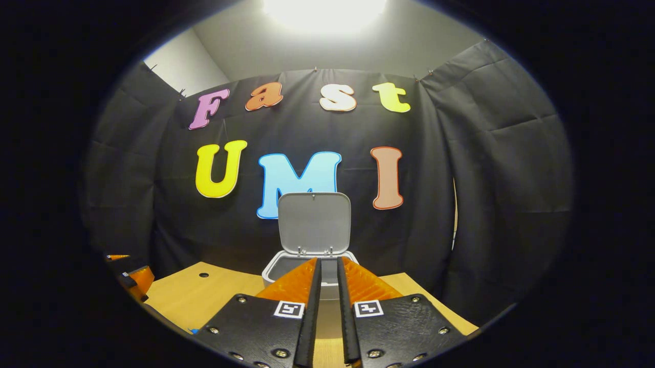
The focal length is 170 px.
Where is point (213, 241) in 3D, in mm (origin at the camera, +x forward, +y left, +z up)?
(617, 574, -292)

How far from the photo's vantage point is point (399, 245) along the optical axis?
2.216ft

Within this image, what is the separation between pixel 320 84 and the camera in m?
0.718

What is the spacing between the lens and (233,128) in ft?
2.161

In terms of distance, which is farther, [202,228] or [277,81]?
[277,81]

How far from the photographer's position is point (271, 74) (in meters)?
0.712

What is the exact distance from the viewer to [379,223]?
0.659 meters

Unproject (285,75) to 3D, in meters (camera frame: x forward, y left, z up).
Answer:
(0.714, 0.263, 0.760)

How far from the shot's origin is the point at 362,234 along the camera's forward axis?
2.139 ft

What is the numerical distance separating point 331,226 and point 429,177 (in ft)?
1.764

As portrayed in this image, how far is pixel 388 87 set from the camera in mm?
715

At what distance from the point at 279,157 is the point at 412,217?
0.659 meters

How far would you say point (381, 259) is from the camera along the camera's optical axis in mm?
671

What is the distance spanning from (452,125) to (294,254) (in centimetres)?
89.1

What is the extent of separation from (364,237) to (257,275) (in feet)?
1.829

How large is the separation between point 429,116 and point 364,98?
36.2 centimetres

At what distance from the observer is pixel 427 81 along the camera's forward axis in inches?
25.98

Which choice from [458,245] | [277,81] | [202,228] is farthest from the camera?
[277,81]

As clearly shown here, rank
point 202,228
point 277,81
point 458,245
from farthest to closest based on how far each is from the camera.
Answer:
1. point 277,81
2. point 202,228
3. point 458,245

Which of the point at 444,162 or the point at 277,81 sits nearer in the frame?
the point at 444,162

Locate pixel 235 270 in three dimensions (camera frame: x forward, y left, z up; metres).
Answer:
(0.638, 0.484, -0.471)

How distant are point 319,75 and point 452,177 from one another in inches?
36.86
